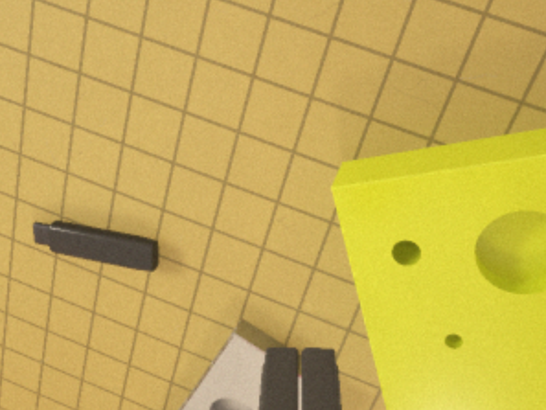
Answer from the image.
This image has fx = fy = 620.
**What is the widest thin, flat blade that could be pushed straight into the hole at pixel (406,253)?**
About 8 mm

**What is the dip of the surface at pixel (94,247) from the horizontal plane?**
About 1 degree

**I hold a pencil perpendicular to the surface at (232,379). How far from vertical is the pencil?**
About 0 degrees

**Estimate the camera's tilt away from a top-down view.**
About 29 degrees

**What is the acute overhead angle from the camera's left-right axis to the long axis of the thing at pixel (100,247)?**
About 4 degrees

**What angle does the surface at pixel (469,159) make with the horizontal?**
About 88 degrees

